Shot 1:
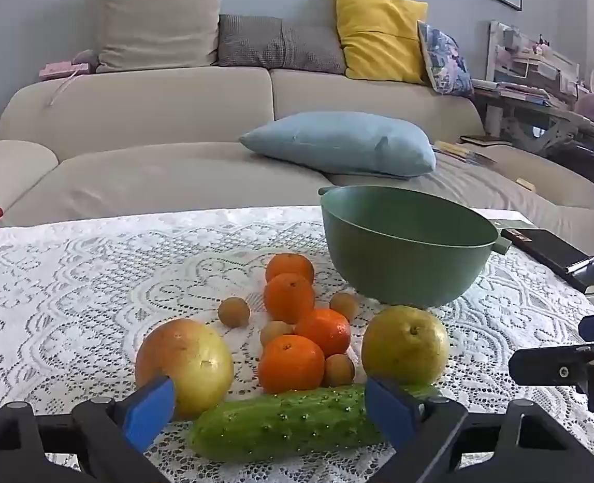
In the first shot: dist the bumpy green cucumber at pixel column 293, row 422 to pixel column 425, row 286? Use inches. ~7.8 inches
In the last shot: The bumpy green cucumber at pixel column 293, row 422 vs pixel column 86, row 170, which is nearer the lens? the bumpy green cucumber at pixel column 293, row 422
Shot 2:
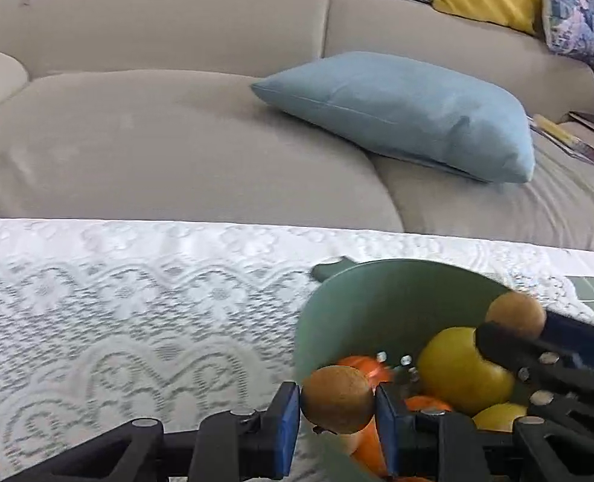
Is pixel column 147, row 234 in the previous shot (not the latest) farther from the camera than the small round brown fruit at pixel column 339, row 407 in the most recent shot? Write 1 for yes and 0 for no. 1
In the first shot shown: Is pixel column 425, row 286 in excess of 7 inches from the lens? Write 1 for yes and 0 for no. 1
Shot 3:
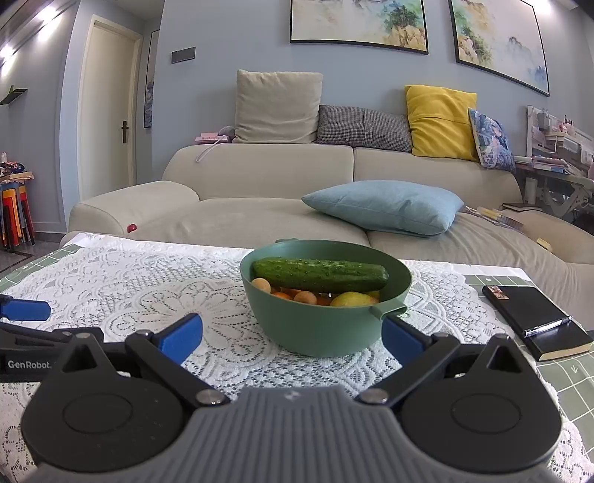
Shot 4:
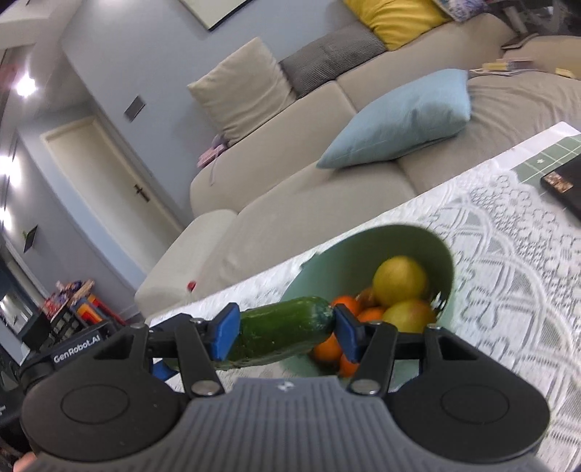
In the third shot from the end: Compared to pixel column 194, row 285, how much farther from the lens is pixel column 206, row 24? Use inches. ~25.0 inches
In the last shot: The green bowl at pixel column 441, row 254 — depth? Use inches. ~8.9 inches
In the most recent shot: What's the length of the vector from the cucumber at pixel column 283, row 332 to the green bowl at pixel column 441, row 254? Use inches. ~7.1 inches
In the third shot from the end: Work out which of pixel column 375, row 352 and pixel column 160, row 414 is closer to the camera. pixel column 160, row 414
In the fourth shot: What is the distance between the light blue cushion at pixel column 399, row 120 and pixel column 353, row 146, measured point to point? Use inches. ~5.9 inches
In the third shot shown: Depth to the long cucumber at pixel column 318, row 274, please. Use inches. ~12.4 inches
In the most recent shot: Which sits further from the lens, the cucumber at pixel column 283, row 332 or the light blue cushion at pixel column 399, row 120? the light blue cushion
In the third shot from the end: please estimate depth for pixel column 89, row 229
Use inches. ~16.5 inches
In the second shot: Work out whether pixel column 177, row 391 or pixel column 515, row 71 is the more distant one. pixel column 515, row 71
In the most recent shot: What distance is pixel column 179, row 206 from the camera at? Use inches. ~67.4 inches
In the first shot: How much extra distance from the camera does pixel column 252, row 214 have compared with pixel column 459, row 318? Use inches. ~9.1 inches
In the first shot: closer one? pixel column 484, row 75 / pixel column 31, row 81 pixel column 31, row 81
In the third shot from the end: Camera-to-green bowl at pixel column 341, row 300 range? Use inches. ~11.1 inches
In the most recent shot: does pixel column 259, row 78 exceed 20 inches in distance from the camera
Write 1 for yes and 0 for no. 1
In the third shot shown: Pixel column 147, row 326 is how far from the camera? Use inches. ~12.5 inches
